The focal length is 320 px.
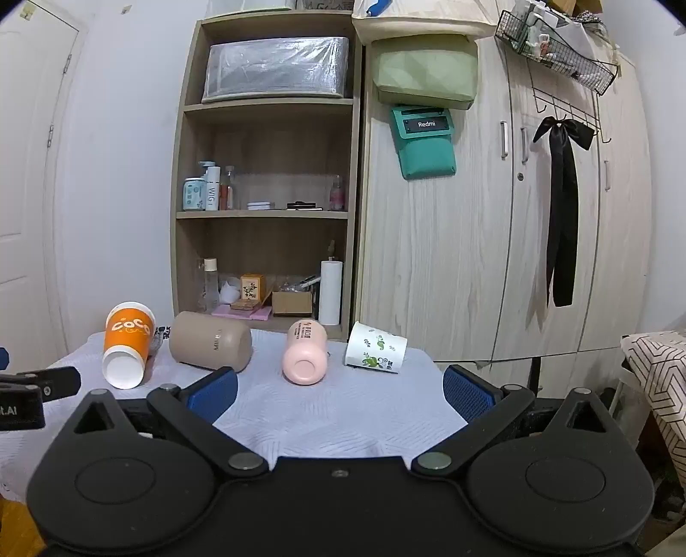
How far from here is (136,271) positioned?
114.3 centimetres

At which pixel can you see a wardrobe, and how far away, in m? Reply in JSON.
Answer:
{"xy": [493, 240], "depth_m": 0.735}

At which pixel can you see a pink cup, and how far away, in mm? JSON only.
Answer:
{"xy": [305, 354], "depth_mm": 396}

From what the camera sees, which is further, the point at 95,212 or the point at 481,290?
the point at 95,212

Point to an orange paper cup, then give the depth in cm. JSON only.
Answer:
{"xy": [127, 343], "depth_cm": 34.6}

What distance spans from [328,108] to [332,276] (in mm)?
464

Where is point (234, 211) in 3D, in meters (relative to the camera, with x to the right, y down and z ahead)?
(-0.265, -0.221, 0.767)

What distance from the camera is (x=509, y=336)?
2.629 ft

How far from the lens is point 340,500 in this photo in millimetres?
48

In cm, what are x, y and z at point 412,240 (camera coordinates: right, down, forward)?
(17.5, -13.4, 73.1)

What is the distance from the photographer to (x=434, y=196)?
2.320 ft

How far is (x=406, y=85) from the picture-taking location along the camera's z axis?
561mm

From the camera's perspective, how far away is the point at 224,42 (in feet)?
2.385

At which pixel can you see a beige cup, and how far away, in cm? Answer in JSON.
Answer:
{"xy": [210, 341], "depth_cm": 39.4}

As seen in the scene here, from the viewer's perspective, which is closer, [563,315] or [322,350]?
[322,350]

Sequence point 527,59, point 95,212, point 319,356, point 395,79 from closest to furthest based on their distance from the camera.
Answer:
point 319,356, point 395,79, point 527,59, point 95,212

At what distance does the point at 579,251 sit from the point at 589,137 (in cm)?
36.1

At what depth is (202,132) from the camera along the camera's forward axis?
2.738ft

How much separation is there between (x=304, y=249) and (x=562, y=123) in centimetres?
88.7

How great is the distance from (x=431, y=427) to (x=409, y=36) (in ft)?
2.513

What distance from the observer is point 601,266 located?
782mm
